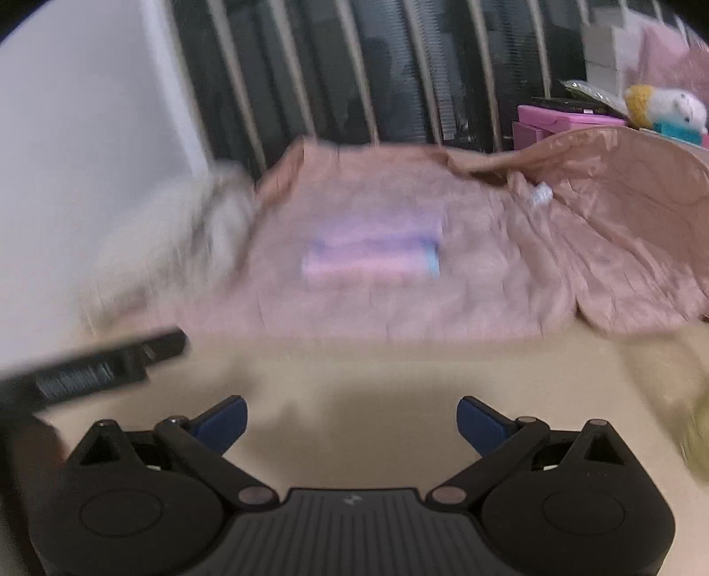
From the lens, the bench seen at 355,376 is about 23.2 cm away.
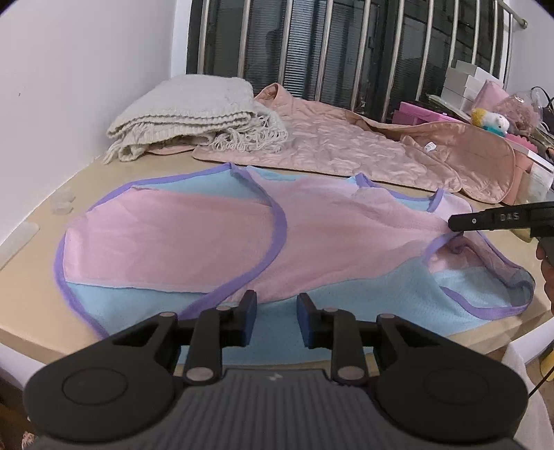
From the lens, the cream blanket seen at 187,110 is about 39.9 cm away.
